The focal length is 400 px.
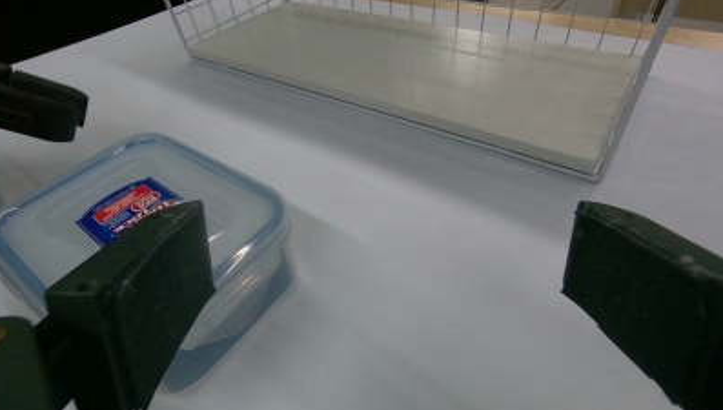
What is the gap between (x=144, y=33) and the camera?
50.3 centimetres

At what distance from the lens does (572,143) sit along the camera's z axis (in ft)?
0.782

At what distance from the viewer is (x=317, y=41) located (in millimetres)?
396

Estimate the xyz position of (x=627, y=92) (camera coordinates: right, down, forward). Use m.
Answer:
(0.186, -0.079, 0.272)

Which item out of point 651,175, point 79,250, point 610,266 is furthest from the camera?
point 651,175

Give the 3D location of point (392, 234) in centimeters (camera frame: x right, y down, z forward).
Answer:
(1.7, 1.6, 21.7)

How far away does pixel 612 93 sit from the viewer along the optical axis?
27.2cm

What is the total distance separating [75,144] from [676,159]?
435 millimetres

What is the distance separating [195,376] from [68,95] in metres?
0.193

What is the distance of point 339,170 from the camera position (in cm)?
26.3

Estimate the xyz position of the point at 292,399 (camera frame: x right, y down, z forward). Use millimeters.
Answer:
(-28, 79, 160)

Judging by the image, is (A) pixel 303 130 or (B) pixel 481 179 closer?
(B) pixel 481 179

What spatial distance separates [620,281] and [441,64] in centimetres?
28.8

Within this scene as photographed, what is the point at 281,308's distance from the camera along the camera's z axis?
191 mm

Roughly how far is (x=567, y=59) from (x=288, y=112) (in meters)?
0.230

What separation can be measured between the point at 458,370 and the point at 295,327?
2.91 inches

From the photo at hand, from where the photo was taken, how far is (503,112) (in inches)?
10.70

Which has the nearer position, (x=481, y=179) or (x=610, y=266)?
(x=610, y=266)

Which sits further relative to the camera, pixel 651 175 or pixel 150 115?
pixel 150 115

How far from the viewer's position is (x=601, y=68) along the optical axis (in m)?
0.300

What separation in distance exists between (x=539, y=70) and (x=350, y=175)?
0.178m

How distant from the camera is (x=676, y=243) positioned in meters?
0.071

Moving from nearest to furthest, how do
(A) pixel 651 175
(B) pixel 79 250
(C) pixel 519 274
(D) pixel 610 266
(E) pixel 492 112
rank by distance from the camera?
(D) pixel 610 266 < (B) pixel 79 250 < (C) pixel 519 274 < (A) pixel 651 175 < (E) pixel 492 112
